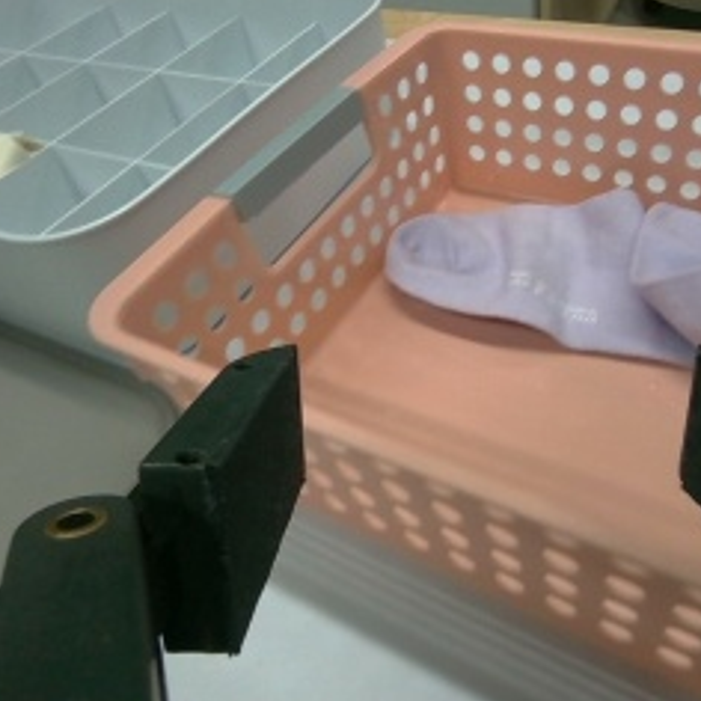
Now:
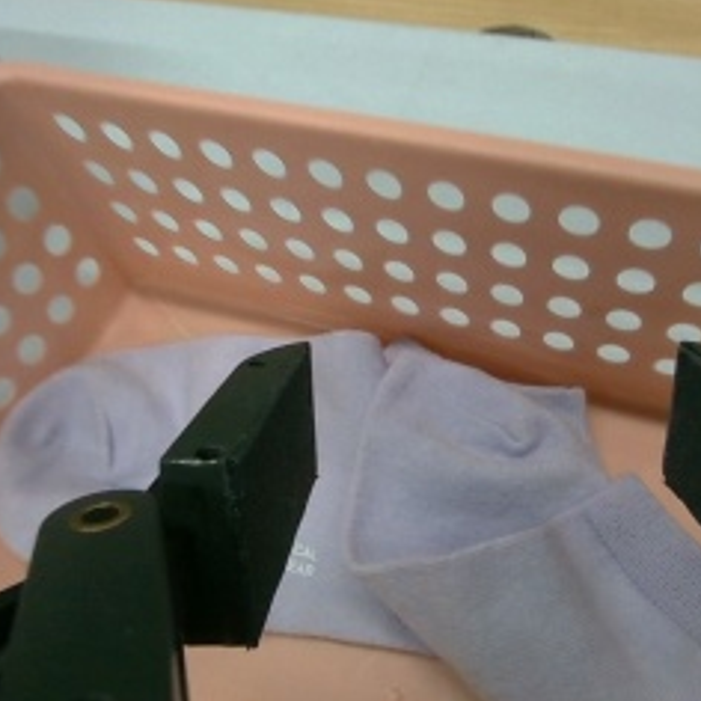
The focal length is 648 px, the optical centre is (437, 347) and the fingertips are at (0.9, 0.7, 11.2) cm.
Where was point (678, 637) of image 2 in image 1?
out of view
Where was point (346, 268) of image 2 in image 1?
[620, 156]
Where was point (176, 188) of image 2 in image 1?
[523, 101]
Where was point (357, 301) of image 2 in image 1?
[621, 184]
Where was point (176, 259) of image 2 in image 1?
[494, 161]
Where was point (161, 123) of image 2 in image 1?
[537, 51]
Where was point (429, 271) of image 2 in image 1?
[682, 152]
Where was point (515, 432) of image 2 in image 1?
out of view
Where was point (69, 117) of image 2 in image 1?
[474, 52]
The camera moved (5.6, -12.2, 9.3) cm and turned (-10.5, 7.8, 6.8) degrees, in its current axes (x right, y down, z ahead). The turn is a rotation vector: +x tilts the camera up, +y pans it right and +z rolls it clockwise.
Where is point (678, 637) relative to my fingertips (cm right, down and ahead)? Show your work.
Match in image 1: out of view, so can't triangulate
Depth by eye ~ 13.9 cm
Right of the camera = (x - centre x) * depth / focal length = (678 - 437) * 13.9 / 648 = 5.2 cm
Down from the camera = (y - centre y) * depth / focal length = (637 - 347) * 13.9 / 648 = 6.2 cm
From the fingertips = (right, down, depth) - fingertips = (5.2, 6.2, 13.9) - (0.9, 0.7, 11.2) = (4.3, 5.5, 2.7) cm
Is that point where the fingertips would close? no
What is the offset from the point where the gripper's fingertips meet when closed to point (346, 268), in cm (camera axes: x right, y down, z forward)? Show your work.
Match in image 1: (620, 156)
Lens distortion: small
With the camera's turn undone = (620, 156) rotated by (10.5, -7.8, -6.8) degrees = (506, 9)
Parallax in y = 9 - 268 = -259 px
Pixels from centre = 9 - 347 = -338 px
Depth = (focal length * move down - pixels from centre * move ahead) / parallax = (648 * (-12.2) - (-338) * 9.3) / (-259) = (-7905.6 - (-3143.4)) / (-259) = -4762.2 / (-259) = 18.4 cm
Right of the camera = (x - centre x) * depth / focal length = (346 - 437) * 18.4 / 648 = -2.6 cm
Down from the camera = (y - centre y) * depth / focal length = (268 - 347) * 18.4 / 648 = -2.2 cm
From the fingertips = (right, down, depth) - fingertips = (-2.6, -2.2, 18.4) - (0.9, 0.7, 11.2) = (-3.5, -2.9, 7.2) cm
Is that point where the fingertips would close? no
